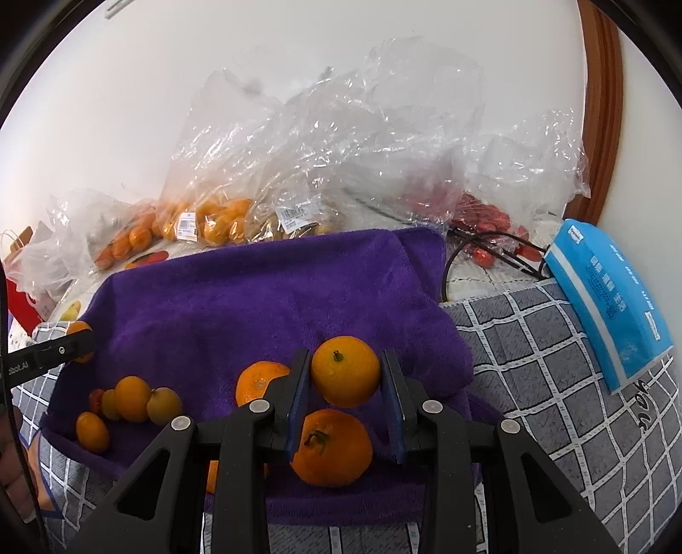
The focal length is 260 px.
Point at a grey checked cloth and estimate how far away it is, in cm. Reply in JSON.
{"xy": [553, 404], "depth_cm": 12.8}
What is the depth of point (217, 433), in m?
0.066
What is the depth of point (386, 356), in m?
0.108
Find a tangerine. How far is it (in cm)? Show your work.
Pixel: (345, 370)
Edges: (321, 344), (369, 398)
Size in pixels = sqrt((369 - 321)^2 + (398 - 344)^2) = 72 px
Actual size: about 3.0 cm
Depth = focal length * actual size / size in pixels = 260 * 3.0 / 72 = 10.8 cm
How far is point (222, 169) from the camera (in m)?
0.284
